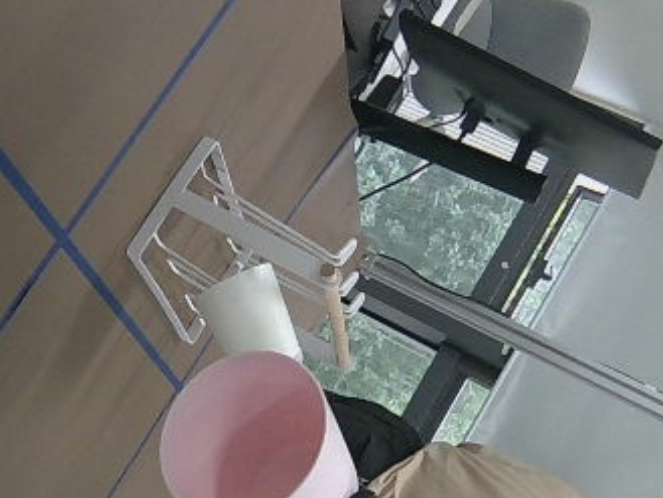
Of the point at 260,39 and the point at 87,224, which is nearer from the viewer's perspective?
the point at 87,224

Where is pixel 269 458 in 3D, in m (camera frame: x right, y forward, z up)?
(-0.030, 0.444, -0.101)

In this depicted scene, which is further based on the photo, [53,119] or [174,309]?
[174,309]

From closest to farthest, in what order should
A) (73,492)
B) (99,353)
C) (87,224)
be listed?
(87,224)
(99,353)
(73,492)

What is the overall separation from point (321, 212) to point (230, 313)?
49.4 cm

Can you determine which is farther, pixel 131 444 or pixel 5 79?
pixel 131 444

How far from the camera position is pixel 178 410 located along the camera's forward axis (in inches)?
17.38

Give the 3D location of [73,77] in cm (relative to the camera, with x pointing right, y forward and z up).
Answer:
(-17.5, 63.8, 11.6)

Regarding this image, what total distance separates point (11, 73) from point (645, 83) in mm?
2634

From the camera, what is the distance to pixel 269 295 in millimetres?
797

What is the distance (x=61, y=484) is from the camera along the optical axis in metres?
0.892

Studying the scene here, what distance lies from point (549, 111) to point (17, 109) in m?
0.668

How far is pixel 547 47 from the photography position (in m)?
2.549

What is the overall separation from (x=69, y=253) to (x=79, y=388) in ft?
0.557

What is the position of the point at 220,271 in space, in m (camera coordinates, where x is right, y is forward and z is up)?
(-0.121, 1.024, -0.024)

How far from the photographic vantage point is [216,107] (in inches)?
33.47

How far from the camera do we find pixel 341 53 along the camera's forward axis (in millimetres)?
1067

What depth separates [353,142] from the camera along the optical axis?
1235 millimetres

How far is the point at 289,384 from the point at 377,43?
95.6 cm

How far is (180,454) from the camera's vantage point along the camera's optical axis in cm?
43.2

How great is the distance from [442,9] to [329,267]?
1015mm

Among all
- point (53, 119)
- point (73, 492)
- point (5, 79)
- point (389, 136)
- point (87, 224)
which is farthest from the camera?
point (389, 136)

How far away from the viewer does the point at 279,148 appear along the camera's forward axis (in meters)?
1.024
